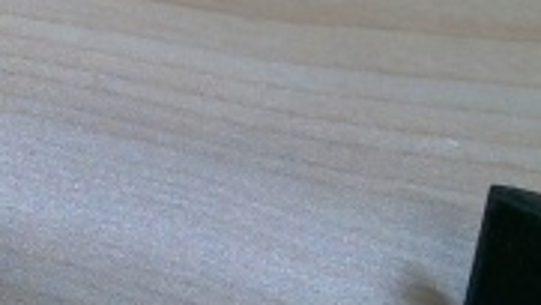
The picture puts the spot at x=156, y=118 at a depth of 11.5 cm.
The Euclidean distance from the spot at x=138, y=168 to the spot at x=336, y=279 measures 3.7 cm.
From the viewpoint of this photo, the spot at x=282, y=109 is 12.1 cm away.
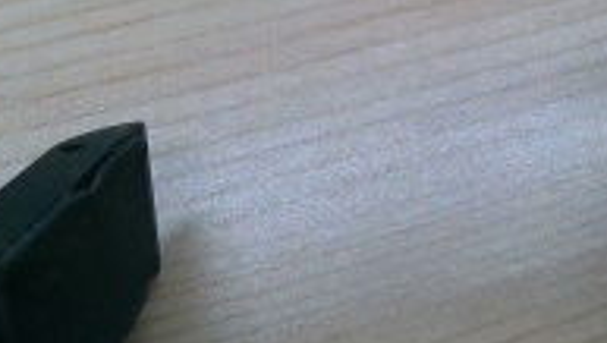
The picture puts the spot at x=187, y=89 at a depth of 12.3 cm.
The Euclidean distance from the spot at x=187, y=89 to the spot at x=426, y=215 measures 4.8 cm.
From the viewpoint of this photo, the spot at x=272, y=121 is 12.0 cm away.
